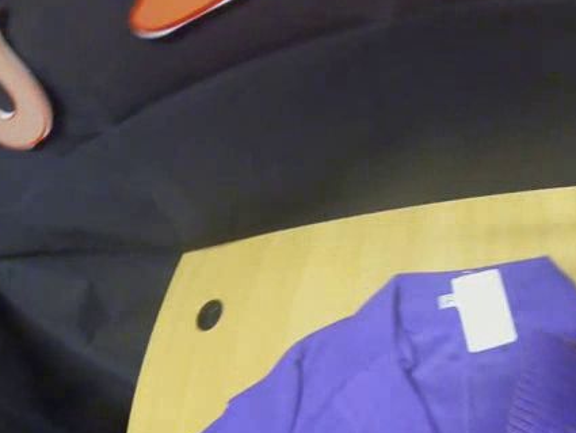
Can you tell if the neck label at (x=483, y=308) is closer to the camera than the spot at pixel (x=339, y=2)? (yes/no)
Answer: no
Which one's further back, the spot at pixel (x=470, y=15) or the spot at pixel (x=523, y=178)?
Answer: spot at pixel (x=523, y=178)
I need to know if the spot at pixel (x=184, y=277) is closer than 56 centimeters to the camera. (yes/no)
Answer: no
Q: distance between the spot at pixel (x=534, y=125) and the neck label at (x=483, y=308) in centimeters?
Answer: 21.5
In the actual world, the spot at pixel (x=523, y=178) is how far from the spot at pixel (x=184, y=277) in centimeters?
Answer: 57.7
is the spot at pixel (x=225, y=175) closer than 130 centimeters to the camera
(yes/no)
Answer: yes
